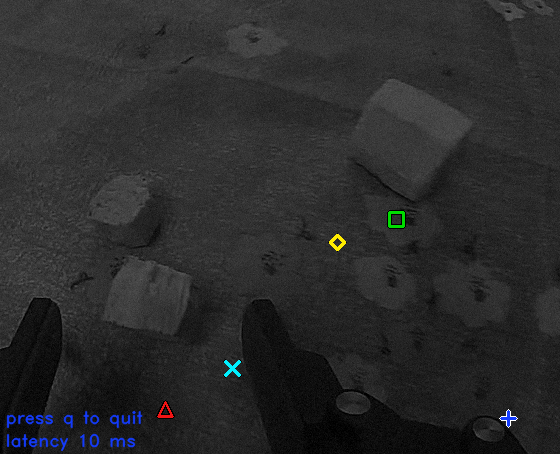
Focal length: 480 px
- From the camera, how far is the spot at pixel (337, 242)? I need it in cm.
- 15.3 cm
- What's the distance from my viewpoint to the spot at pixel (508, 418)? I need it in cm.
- 12.6 cm
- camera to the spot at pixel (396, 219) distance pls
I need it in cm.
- 16.0 cm
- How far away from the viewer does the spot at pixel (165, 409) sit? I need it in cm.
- 12.1 cm
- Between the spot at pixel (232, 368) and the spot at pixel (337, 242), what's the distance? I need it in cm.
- 5.2 cm
